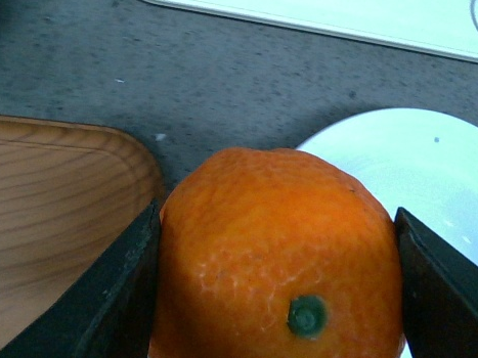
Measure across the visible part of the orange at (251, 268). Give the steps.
True size: about 5.3 cm
Endpoints: (159, 268), (399, 268)
Size in pixels = 399 - 159 = 240 px
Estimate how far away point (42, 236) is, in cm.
18.6
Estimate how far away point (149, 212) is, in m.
0.094
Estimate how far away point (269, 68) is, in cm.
24.4
